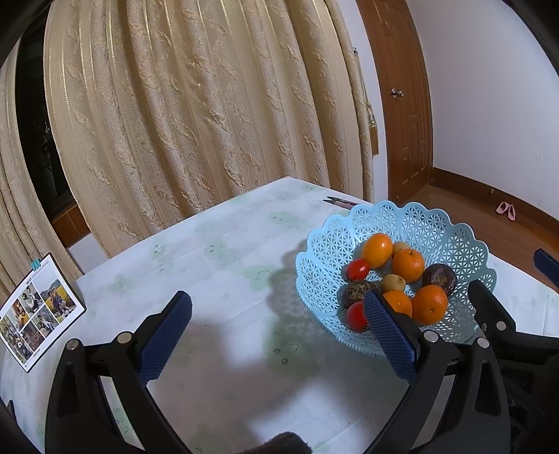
> How far away from the viewer does the spot at pixel 204,201 sit? Round it.
75 centimeters
> How far is the spot at pixel 378,94 from where the picture was taken? Round it.
104 centimeters
> The spot at pixel 200,269 is how far from the camera? Round it.
33 centimeters
> How far away from the viewer does the spot at pixel 247,364 sit? Round it.
18 centimeters
> Depth estimate for the spot at pixel 196,198, please. Round it.
61 centimeters
> Which is the closer of the two, the spot at pixel 265,149 or the spot at pixel 139,97?
The spot at pixel 139,97
> How long would a straight line from the spot at pixel 139,97 to the spot at pixel 247,364 be? Round it.
74 centimeters
